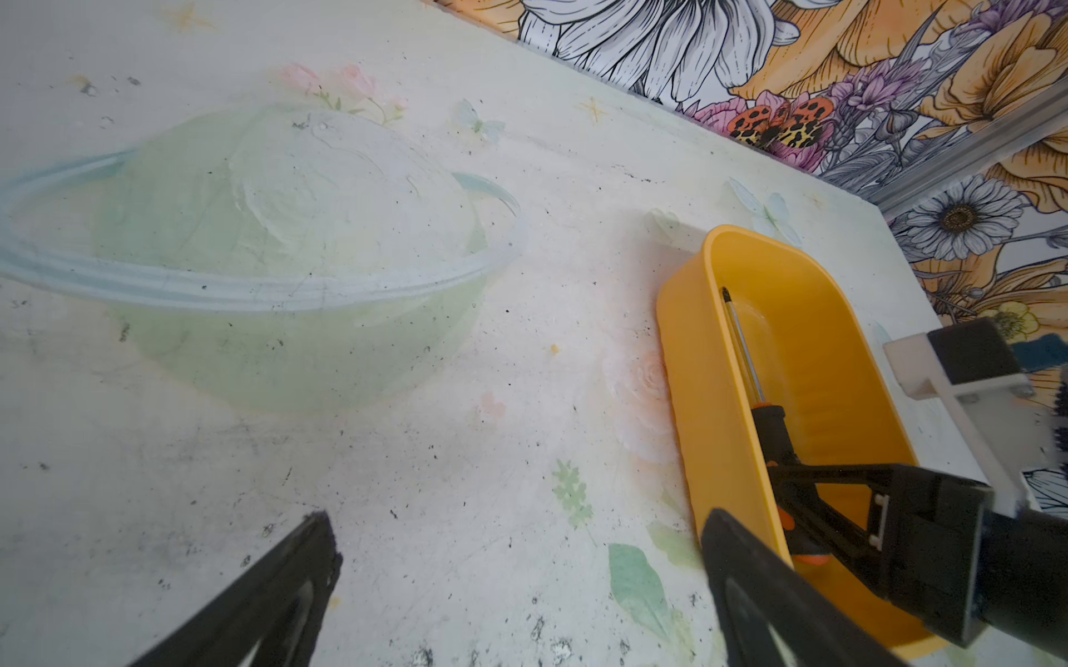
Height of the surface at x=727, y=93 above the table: 28 millimeters
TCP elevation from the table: 113 millimeters
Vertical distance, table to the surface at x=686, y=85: 16 millimeters
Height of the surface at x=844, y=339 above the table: 56 millimeters
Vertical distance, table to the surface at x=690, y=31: 64 millimeters
